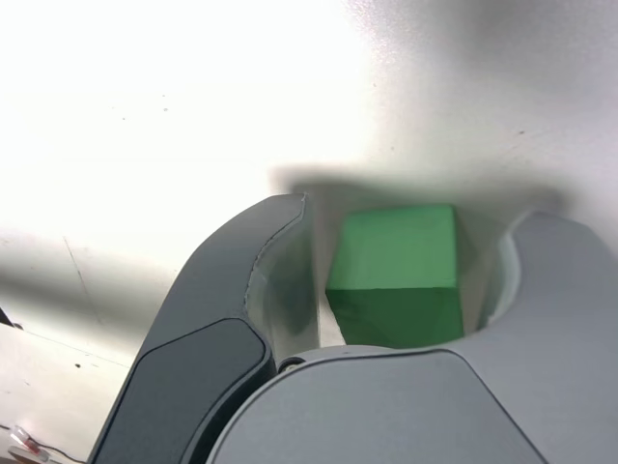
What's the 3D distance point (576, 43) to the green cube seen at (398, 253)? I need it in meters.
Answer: Approximately 0.071 meters.
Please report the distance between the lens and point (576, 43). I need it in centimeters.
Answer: Approximately 9.5 centimeters.
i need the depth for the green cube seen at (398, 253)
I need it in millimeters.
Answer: Approximately 119 millimeters.
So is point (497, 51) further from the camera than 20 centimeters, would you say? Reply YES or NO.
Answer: NO.
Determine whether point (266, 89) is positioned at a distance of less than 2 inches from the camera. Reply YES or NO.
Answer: NO.
